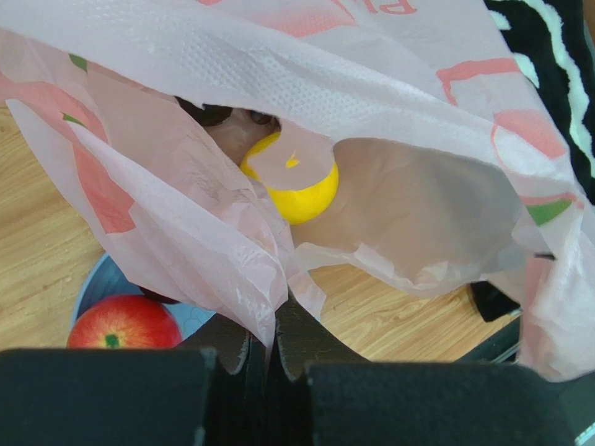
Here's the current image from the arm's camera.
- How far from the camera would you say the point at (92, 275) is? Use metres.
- 0.290 metres.
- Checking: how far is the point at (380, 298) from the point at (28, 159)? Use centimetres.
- 33.5 centimetres.
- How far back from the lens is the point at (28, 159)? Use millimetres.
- 303 millimetres.
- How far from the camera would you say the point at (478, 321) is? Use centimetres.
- 43.8 centimetres.
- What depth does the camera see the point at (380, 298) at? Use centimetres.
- 40.2 centimetres.
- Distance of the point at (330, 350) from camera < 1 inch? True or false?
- False.
